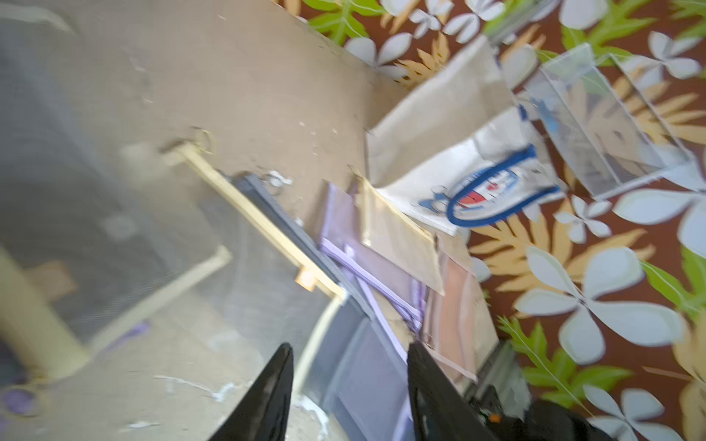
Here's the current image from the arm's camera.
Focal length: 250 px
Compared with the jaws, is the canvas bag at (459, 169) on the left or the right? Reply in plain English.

Compared with the jaws, the canvas bag at (459, 169) is off to the right.

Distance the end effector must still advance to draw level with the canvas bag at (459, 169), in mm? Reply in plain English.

The approach depth from the fingertips to the canvas bag at (459, 169) is about 322 millimeters.

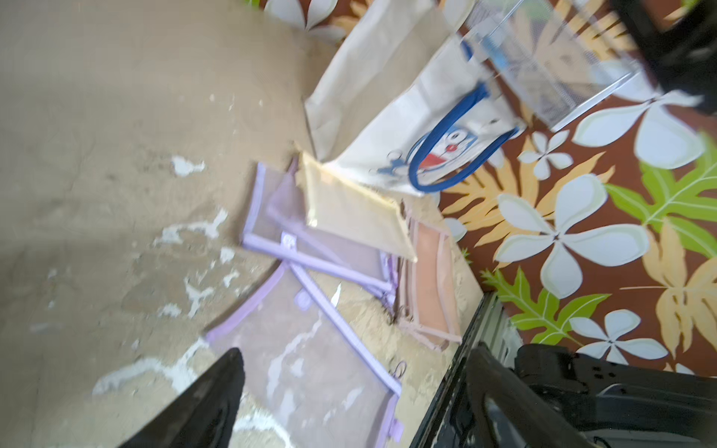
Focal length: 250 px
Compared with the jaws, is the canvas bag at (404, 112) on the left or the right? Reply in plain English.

Compared with the jaws, the canvas bag at (404, 112) is off to the right.

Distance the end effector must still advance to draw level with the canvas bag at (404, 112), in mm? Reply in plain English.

The approach depth from the fingertips to the canvas bag at (404, 112) is about 301 millimeters.

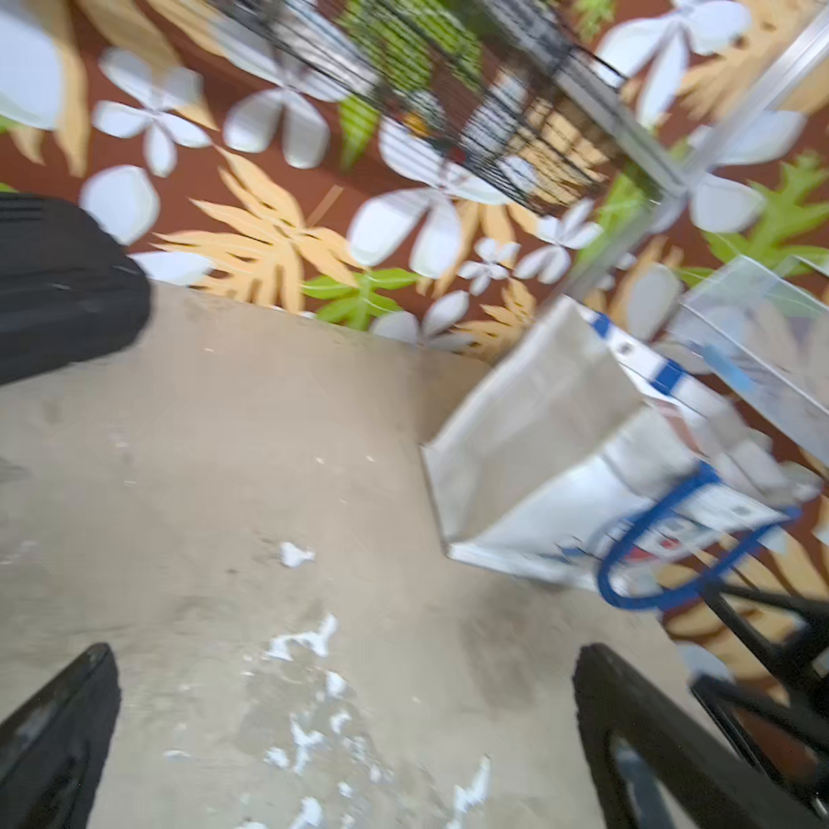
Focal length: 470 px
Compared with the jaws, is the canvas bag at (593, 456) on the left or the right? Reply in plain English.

Compared with the jaws, the canvas bag is off to the right.

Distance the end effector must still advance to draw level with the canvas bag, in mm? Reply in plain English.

The approach depth from the fingertips to the canvas bag is about 280 millimeters.

